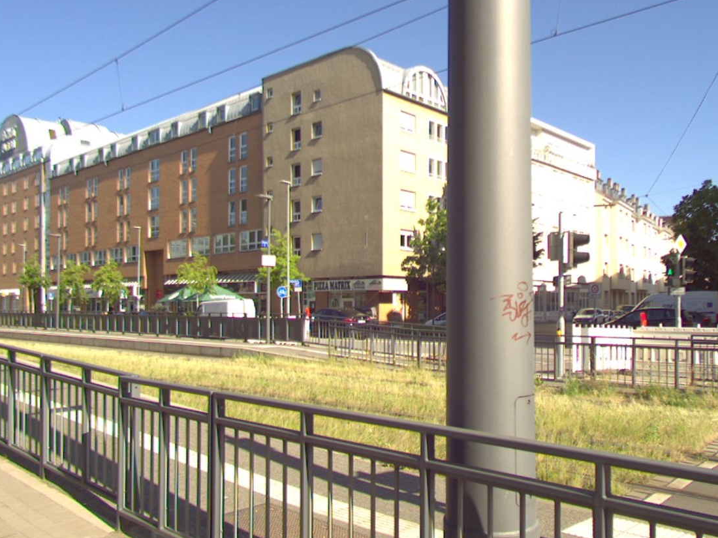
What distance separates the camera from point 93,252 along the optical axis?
248 ft

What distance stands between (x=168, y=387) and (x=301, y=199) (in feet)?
126

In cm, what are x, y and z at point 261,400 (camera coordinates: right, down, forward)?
(-155, 204, 1037)

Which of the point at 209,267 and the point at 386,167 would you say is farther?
the point at 209,267

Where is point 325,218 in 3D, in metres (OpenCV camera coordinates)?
(-2.47, -3.61, 48.01)

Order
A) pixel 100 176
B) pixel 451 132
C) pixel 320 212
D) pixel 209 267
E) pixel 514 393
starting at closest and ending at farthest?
pixel 451 132 < pixel 514 393 < pixel 320 212 < pixel 209 267 < pixel 100 176

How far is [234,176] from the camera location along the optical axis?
60.2 meters

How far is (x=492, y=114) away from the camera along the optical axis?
7.89ft

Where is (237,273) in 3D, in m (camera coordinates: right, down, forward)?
(-10.58, 0.40, 57.56)

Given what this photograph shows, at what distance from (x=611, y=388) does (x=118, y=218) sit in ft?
225

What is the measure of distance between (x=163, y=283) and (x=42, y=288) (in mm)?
15924

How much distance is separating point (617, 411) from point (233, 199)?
50.8 metres

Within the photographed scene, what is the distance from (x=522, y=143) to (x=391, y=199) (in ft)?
140

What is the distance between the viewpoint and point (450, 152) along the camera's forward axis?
2580 millimetres

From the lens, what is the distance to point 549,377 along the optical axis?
14.1m

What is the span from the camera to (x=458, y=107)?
2.63 m

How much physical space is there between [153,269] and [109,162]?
14.2m

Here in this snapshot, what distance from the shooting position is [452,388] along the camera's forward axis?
1147 centimetres

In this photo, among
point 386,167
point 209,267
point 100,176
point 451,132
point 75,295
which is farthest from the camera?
point 100,176

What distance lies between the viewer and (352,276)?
150 feet

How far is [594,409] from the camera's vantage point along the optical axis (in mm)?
8995

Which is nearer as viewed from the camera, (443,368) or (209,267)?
(443,368)
